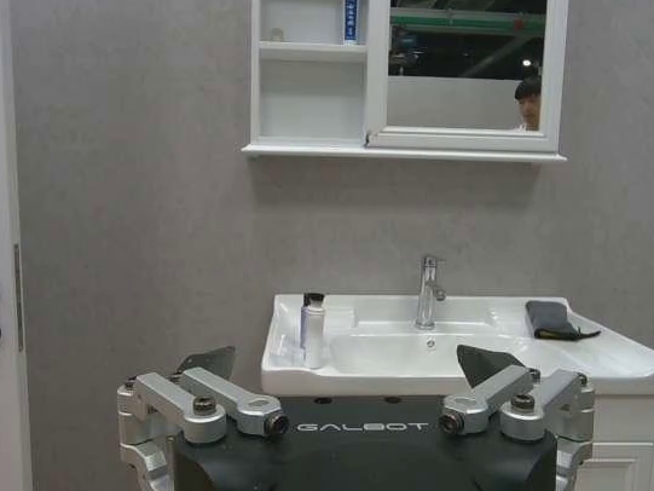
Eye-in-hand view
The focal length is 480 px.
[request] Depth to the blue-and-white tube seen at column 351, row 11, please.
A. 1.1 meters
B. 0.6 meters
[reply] A
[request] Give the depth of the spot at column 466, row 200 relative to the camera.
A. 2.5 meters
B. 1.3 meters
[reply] B
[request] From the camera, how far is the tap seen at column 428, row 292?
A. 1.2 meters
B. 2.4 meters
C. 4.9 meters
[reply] A
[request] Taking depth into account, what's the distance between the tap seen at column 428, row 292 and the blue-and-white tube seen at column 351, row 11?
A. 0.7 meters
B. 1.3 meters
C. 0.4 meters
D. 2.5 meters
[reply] A
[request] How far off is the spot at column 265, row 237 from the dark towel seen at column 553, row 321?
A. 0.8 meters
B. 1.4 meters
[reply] A
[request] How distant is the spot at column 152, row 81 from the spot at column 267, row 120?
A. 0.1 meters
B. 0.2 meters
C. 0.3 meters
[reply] C
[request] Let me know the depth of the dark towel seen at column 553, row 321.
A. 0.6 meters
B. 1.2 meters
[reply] B
